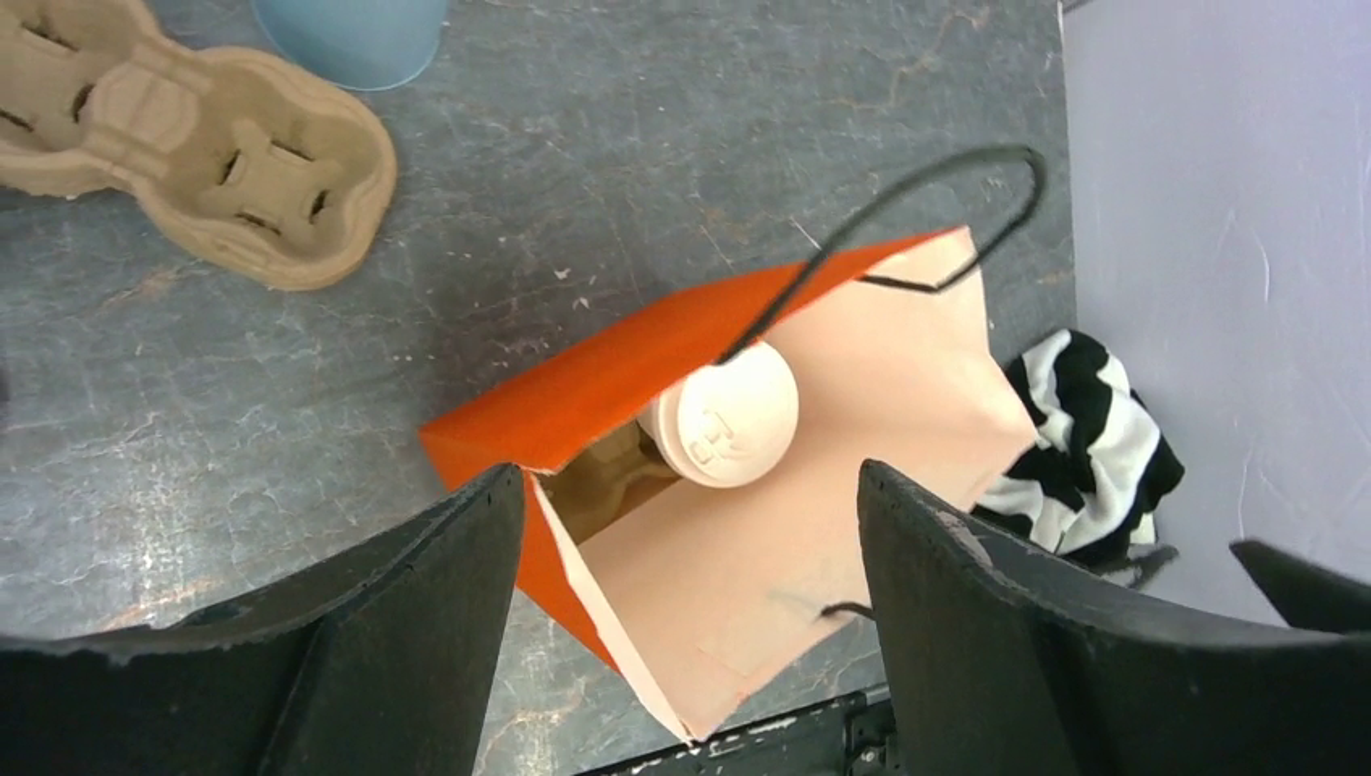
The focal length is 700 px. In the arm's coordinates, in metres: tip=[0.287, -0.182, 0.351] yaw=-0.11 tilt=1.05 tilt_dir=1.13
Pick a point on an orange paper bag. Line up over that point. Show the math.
Orange paper bag: pixel (692, 589)
Going straight down, the gripper lands at: (437, 459)
Gap right in the image ≈ 0.092 m
Gap up in the image ≈ -0.061 m
Image right, in the arm's axes = (cos(yaw), sin(yaw)) = (cos(-0.11), sin(-0.11)) = (0.994, -0.110)
Image up, in the arm's axes = (-sin(yaw), cos(yaw)) = (0.110, 0.994)
Move = gap right × image right + gap up × image up = 0.092 × (0.994, -0.110) + (-0.061) × (0.110, 0.994) = (0.085, -0.071) m
New position = tip + move = (0.287, -0.182) + (0.085, -0.071) = (0.372, -0.253) m
Distance to move = √(0.085² + (-0.071)²) = 0.111 m
Lined up before the move (within 0.02 m)? 0.111 ≥ 0.02, so no
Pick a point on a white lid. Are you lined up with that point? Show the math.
White lid: pixel (721, 421)
Going straight down, the gripper lands at: (437, 459)
Gap right in the image ≈ 0.132 m
Gap up in the image ≈ 0.021 m
Image right, in the arm's axes = (cos(yaw), sin(yaw)) = (cos(-0.11), sin(-0.11)) = (0.994, -0.110)
Image up, in the arm's axes = (-sin(yaw), cos(yaw)) = (0.110, 0.994)
Move = gap right × image right + gap up × image up = 0.132 × (0.994, -0.110) + 0.021 × (0.110, 0.994) = (0.134, 0.006) m
New position = tip + move = (0.287, -0.182) + (0.134, 0.006) = (0.421, -0.176) m
Distance to move = √(0.134² + 0.006²) = 0.134 m
Lined up (within 0.02 m)? 0.134 ≥ 0.02, so no
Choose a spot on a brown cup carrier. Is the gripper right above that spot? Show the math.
Brown cup carrier: pixel (244, 149)
Going straight down, the gripper lands at: (437, 459)
Gap right in the image ≈ -0.105 m
Gap up in the image ≈ 0.168 m
Image right, in the arm's axes = (cos(yaw), sin(yaw)) = (cos(-0.11), sin(-0.11)) = (0.994, -0.110)
Image up, in the arm's axes = (-sin(yaw), cos(yaw)) = (0.110, 0.994)
Move = gap right × image right + gap up × image up = -0.105 × (0.994, -0.110) + 0.168 × (0.110, 0.994) = (-0.086, 0.179) m
New position = tip + move = (0.287, -0.182) + (-0.086, 0.179) = (0.201, -0.003) m
Distance to move = √((-0.086)² + 0.179²) = 0.199 m
Lined up (within 0.02 m)? 0.199 ≥ 0.02, so no
